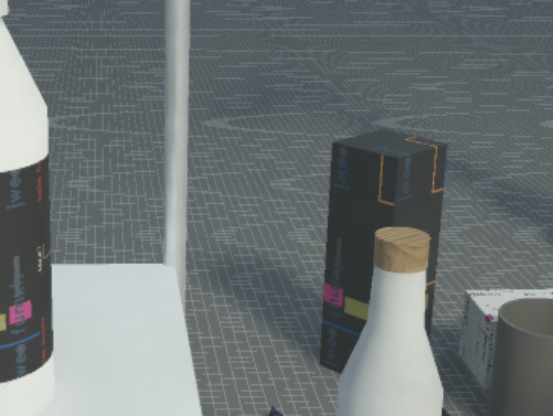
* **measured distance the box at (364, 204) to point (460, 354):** 19.3 cm
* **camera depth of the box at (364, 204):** 93.0 cm
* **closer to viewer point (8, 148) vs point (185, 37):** point (8, 148)
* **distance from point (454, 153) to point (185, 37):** 131.8 cm
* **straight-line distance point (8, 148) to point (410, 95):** 185.8 cm
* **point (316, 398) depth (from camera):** 94.1 cm
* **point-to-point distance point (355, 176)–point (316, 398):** 18.8 cm
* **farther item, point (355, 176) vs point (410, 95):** point (410, 95)
